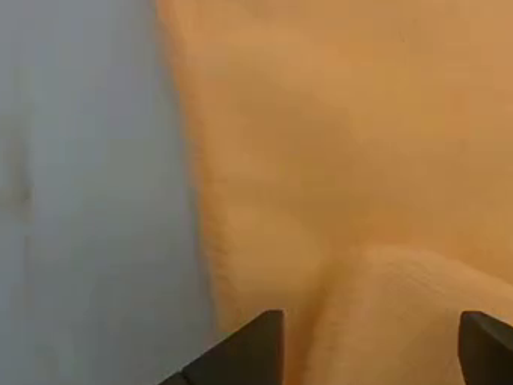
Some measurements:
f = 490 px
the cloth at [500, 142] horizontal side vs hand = right
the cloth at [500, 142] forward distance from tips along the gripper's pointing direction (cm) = 4.1
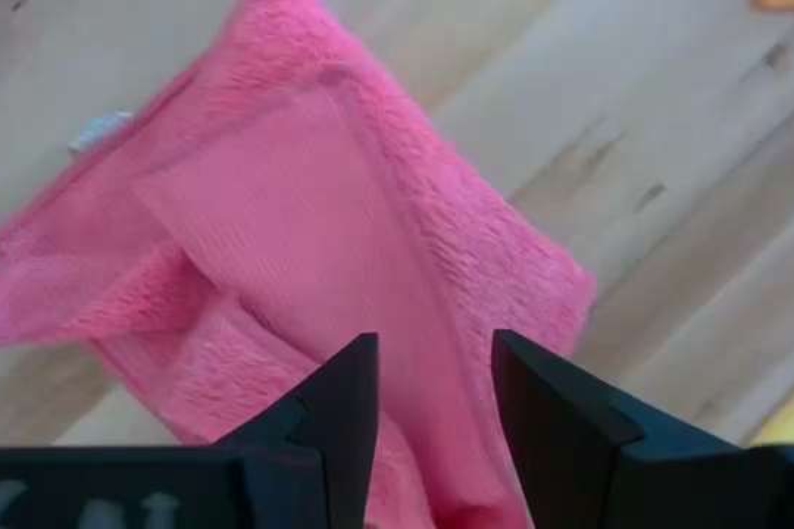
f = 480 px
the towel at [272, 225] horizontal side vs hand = left
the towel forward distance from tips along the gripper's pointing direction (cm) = 4.2
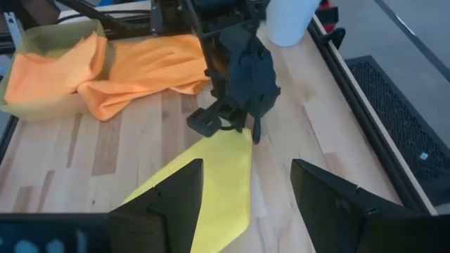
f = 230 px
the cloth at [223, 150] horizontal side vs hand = left
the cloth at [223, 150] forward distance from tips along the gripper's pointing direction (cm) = 29.5
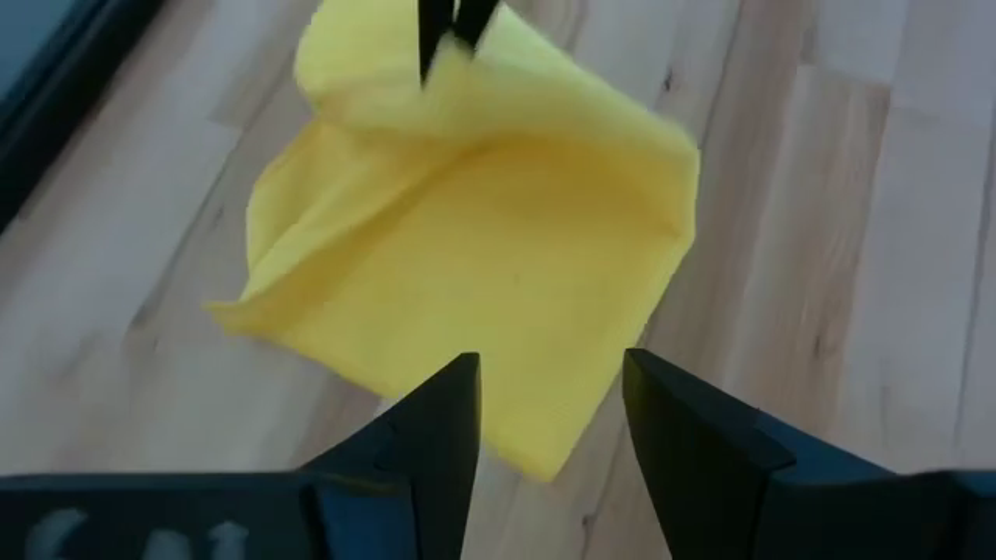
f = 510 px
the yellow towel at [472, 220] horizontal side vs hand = left
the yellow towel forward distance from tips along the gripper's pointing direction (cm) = 13.8
